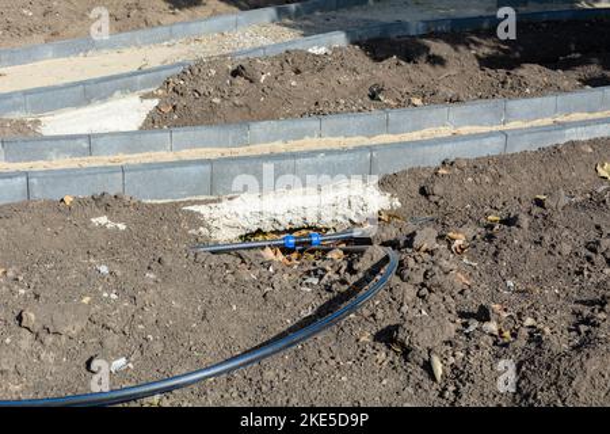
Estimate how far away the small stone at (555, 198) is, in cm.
757.8
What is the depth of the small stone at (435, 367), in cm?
543.4
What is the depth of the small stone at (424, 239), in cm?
689.1
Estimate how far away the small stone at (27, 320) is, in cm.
573.8
